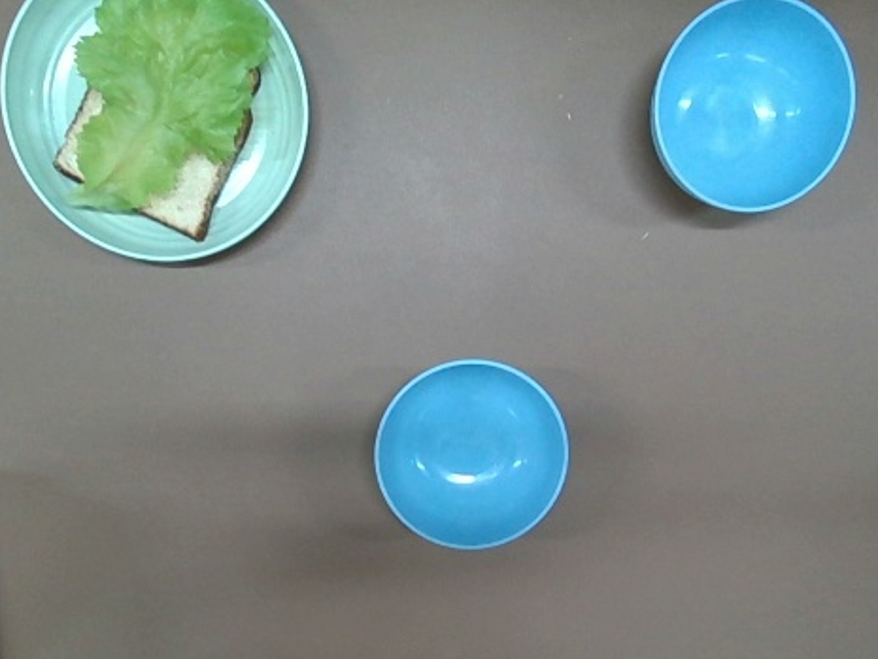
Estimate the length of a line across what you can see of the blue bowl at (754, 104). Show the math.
Physical size ≈ 13.3 cm
Opposite edges: (652, 102), (854, 102)
Size in the image = 854 - 652 = 202 px
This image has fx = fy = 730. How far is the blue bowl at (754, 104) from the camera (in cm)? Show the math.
Distance from the camera = focal length · physical size / size in the image = 730 · 13.3 / 202 = 48.1 cm
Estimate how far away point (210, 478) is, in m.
0.551
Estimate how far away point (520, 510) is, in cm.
52.8
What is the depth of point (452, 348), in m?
0.541
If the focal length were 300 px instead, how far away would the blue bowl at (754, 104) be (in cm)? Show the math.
Distance from the camera = focal length · physical size / size in the image = 300 · 13.3 / 202 = 19.8 cm
